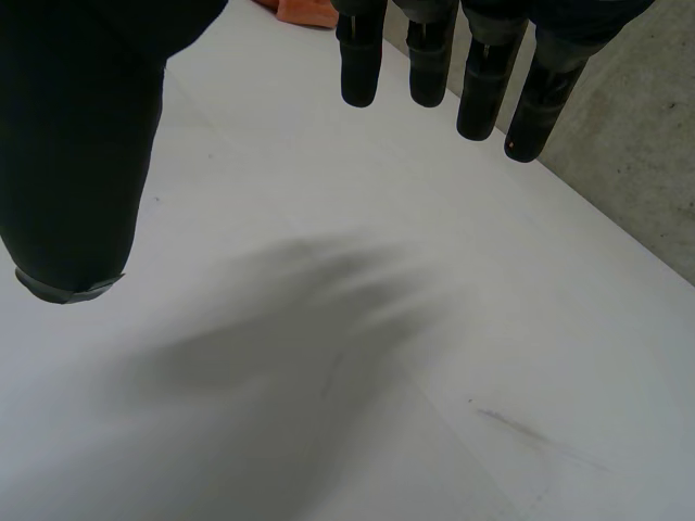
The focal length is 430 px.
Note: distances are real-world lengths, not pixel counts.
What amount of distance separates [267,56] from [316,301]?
32.0 centimetres

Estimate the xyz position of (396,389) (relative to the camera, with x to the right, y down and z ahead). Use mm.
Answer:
(25, 61, 198)

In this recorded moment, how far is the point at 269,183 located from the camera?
0.271 m

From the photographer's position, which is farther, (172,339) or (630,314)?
(630,314)

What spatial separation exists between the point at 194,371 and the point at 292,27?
525mm

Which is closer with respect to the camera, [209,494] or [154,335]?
[209,494]

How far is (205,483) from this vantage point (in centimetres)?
13.5

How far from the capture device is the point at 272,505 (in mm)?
139

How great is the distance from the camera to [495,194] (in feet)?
1.457

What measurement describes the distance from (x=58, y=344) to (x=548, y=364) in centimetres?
25.9

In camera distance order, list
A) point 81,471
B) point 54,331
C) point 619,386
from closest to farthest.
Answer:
point 81,471, point 54,331, point 619,386

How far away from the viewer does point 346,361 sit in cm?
19.6

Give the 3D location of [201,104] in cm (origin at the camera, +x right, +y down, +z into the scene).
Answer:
(-10.2, -10.9, 30.6)

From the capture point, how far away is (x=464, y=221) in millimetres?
359

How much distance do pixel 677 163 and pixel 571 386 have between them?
0.459 metres

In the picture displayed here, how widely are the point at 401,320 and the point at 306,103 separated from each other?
0.244 metres

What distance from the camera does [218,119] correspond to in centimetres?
30.1

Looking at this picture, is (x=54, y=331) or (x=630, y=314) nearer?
(x=54, y=331)

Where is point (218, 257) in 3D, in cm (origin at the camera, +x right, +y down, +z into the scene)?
(-6.0, 0.0, 20.7)

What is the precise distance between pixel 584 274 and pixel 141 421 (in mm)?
394

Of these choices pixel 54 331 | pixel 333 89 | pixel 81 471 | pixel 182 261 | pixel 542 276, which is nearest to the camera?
pixel 81 471

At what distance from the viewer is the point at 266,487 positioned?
0.142 m

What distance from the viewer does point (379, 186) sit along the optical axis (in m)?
0.336
